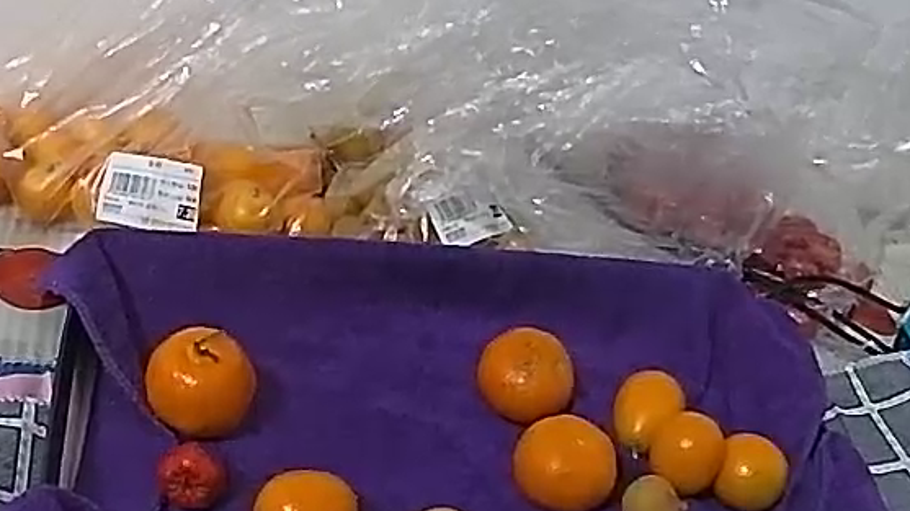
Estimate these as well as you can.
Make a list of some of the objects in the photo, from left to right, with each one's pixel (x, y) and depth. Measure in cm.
small red fruit: [190, 475], 36.0 cm
orange fruit: [200, 382], 38.0 cm
orange fruit: [525, 374], 41.2 cm
orange fruit: [647, 399], 41.1 cm
orange fruit: [685, 448], 38.3 cm

